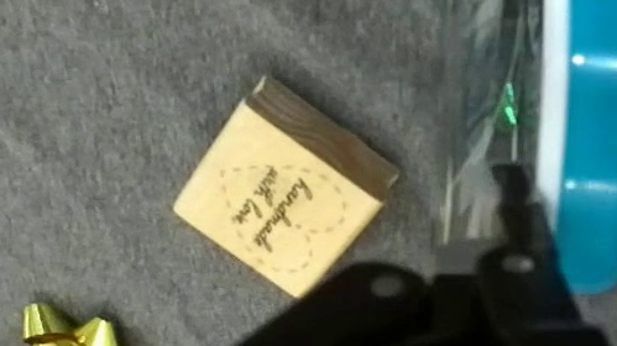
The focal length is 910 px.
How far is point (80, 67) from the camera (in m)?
0.302
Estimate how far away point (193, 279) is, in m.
0.339
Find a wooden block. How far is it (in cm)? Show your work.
Position in the image: (289, 183)
Opposite edges: (215, 140), (355, 238)
Span in the image = √((355 − 215)² + (238 − 140)²) = 171 px
Real span ≈ 5.1 cm
Depth = focal length × real span / span in the image = 910 × 5.1 / 171 = 27.1 cm
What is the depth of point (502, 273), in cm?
12.4
